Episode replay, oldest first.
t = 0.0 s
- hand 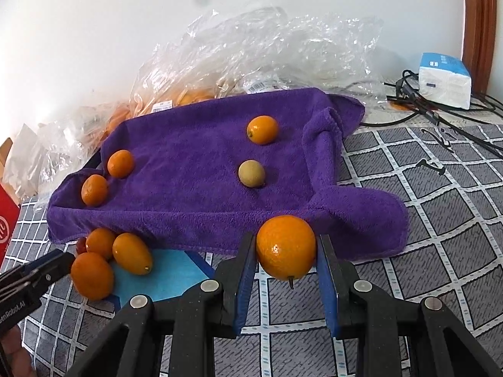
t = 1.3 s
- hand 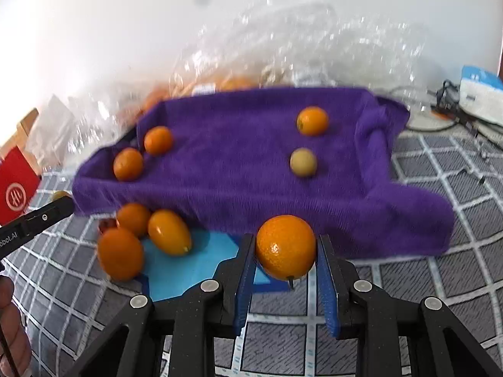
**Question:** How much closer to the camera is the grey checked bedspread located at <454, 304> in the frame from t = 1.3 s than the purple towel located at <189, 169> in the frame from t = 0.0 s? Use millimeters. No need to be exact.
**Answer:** 140 millimeters

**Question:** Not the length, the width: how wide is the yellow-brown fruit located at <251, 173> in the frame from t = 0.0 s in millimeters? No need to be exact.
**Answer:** 25 millimeters

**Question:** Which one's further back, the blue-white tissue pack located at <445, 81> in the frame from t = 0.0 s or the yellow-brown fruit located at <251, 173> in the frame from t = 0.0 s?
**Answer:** the blue-white tissue pack

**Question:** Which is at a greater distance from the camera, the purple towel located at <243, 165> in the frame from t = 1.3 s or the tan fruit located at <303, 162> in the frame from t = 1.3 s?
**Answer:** the purple towel

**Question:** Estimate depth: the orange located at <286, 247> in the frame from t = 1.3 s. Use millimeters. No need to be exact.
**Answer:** 103 millimeters

